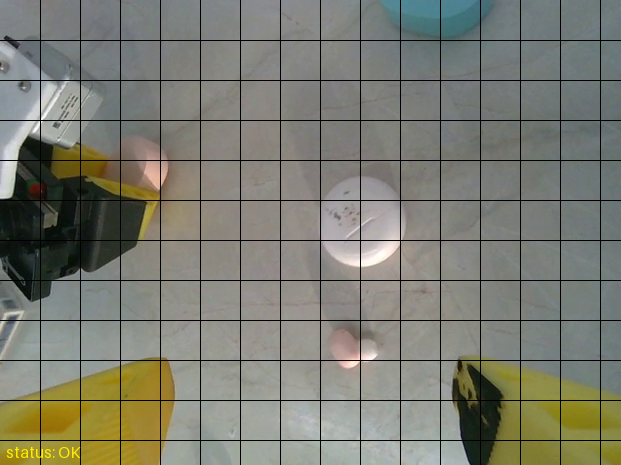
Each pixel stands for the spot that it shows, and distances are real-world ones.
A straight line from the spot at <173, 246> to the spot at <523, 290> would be 0.233 meters long.
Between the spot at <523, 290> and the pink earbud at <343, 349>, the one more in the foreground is the spot at <523, 290>.
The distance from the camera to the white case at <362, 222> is 0.201 meters.
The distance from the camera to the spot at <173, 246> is 0.290 meters.
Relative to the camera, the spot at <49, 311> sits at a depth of 0.358 meters.
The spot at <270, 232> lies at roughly 0.251 meters from the camera.
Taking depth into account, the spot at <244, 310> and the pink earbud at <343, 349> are 0.078 meters apart.
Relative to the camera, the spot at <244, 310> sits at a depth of 0.257 meters.
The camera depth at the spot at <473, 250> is 0.195 meters.
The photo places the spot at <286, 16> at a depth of 0.257 meters.
